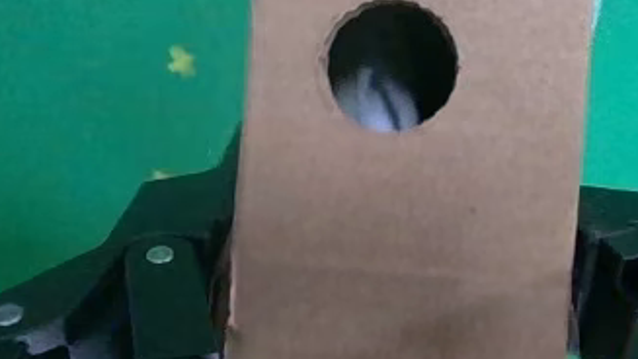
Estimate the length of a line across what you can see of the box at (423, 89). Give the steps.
Real size ≈ 4.7 cm
Edges: (249, 79), (585, 100)
Size in pixels = √((585 - 249)² + (100 - 79)²) = 337 px
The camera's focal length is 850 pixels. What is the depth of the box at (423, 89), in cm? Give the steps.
Distance from the camera = focal length × real size / size in pixels = 850 × 4.7 / 337 = 11.9 cm
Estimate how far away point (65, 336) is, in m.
0.104
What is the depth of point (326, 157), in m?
0.119
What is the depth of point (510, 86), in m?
0.118
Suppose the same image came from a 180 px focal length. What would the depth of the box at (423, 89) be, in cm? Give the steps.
Distance from the camera = focal length × real size / size in pixels = 180 × 4.7 / 337 = 2.5 cm
